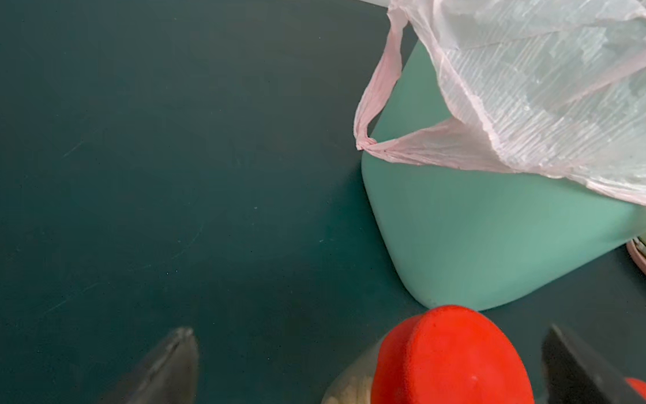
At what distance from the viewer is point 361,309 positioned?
1.055ft

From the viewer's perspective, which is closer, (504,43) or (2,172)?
(504,43)

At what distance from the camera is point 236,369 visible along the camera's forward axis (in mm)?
275

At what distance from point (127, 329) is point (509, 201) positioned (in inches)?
9.57

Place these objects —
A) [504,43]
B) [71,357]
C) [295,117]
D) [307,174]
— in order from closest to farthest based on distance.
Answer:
[504,43] → [71,357] → [307,174] → [295,117]

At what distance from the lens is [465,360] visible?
0.579 feet

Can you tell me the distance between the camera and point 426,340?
0.177 metres

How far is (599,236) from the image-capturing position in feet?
0.716

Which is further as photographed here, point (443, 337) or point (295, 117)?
point (295, 117)

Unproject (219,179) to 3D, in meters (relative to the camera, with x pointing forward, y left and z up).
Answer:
(0.339, 0.085, 0.021)

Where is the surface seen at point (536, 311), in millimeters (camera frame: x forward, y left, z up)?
(374, -208, -98)

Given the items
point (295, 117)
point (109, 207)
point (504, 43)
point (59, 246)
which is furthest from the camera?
point (295, 117)

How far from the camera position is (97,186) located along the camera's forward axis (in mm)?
306

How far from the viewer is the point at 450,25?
0.191 metres

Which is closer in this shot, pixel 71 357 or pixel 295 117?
pixel 71 357

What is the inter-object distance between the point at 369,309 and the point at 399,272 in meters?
0.040

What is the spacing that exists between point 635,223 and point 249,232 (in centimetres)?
26.1

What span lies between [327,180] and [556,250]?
205mm

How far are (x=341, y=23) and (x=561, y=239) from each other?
40.6 centimetres

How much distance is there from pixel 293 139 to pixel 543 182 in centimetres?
24.4

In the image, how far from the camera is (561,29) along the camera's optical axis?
15.3cm

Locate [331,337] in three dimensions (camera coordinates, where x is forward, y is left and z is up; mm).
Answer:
(303, -9, -90)

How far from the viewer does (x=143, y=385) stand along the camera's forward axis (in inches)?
3.37
